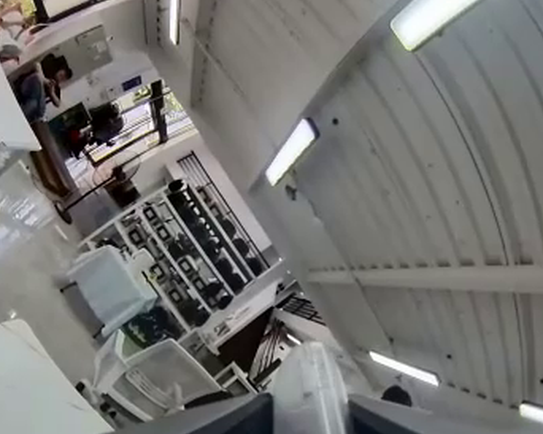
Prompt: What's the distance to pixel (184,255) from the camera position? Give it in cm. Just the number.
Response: 347.9

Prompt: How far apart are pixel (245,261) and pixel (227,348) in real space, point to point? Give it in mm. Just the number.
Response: 3579

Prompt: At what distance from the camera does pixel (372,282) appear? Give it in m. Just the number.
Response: 2.654

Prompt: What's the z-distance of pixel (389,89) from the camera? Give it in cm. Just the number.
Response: 162.6

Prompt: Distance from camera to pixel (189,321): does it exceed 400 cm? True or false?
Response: false

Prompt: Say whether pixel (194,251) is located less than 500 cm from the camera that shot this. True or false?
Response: true

